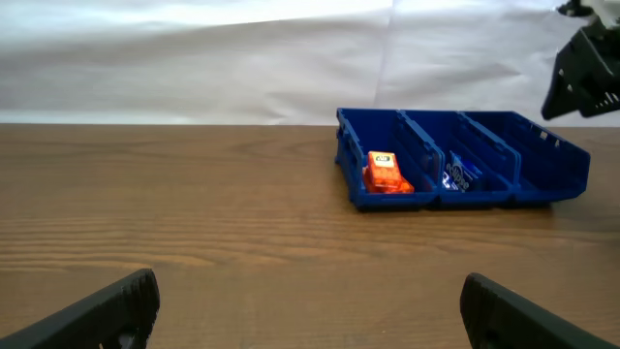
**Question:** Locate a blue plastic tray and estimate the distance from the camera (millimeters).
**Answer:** (560, 159), 412 mm

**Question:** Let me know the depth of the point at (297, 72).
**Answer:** 553 mm

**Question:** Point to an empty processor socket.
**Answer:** Not in view

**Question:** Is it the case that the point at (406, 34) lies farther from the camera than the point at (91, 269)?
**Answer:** Yes

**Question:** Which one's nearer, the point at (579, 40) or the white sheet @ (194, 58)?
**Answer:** The point at (579, 40)

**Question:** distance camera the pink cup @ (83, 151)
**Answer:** Not in frame

